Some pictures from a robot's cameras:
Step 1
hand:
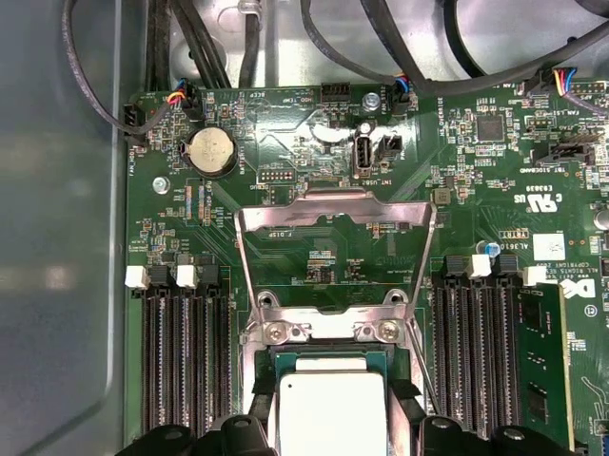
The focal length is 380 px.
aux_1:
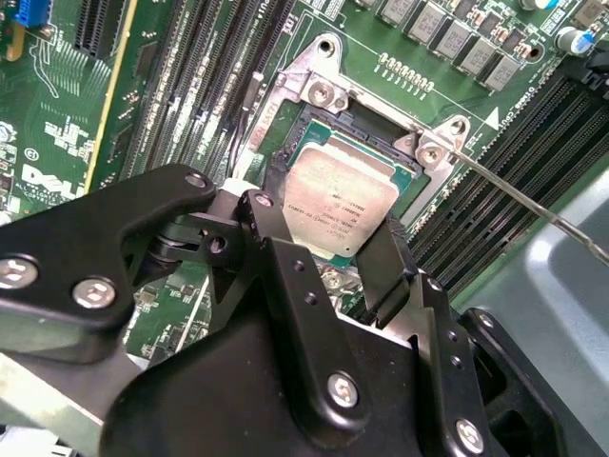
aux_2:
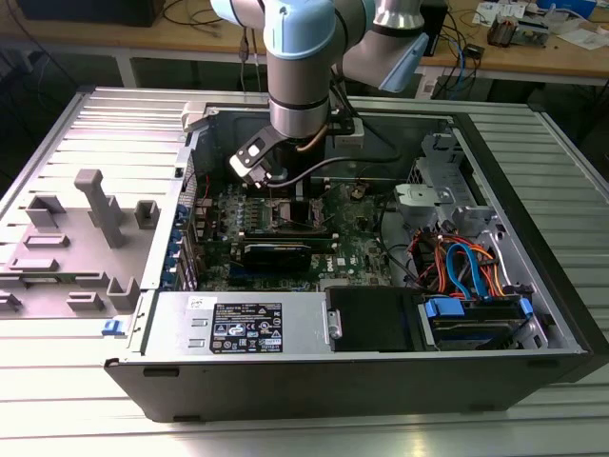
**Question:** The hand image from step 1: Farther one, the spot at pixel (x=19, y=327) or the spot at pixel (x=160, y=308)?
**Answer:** the spot at pixel (x=160, y=308)

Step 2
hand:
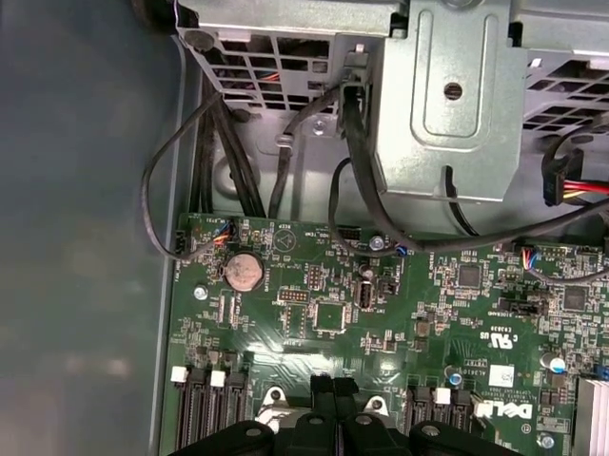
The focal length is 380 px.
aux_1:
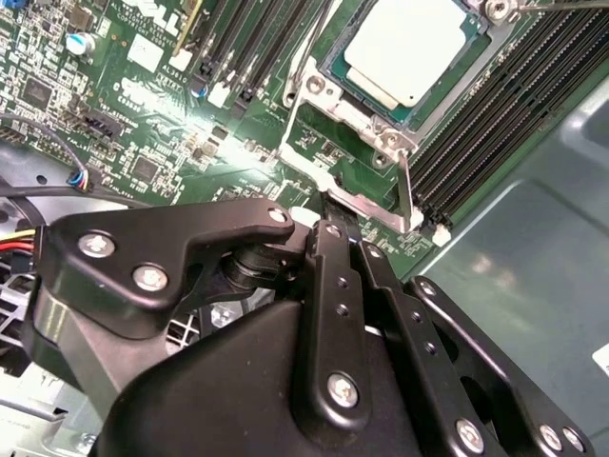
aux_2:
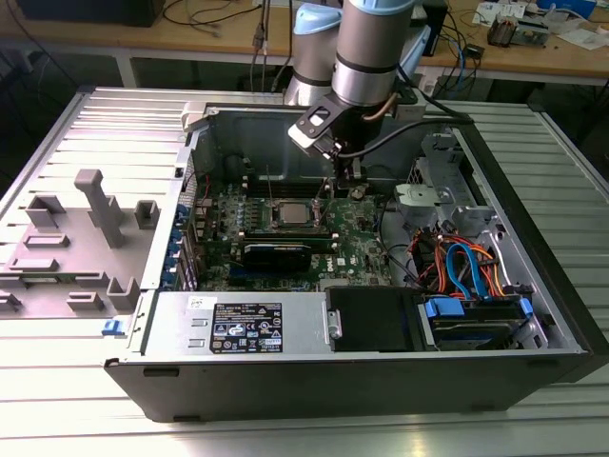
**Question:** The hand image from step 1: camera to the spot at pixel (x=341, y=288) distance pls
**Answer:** around 6.4 in

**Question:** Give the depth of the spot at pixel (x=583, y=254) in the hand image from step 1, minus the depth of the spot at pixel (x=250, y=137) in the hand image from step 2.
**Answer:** -2.7 in

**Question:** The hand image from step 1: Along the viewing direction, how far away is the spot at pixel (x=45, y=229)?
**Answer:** around 4.8 in

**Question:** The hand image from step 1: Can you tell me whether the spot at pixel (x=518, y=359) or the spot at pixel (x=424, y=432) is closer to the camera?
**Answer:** the spot at pixel (x=424, y=432)

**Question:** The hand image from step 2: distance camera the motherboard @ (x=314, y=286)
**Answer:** around 8.2 in

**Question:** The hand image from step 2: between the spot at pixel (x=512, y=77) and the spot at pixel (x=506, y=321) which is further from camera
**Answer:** the spot at pixel (x=506, y=321)

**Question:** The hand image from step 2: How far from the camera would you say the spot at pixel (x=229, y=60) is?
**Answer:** around 6.2 in

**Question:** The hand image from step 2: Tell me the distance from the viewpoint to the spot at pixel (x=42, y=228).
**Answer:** around 4.3 in

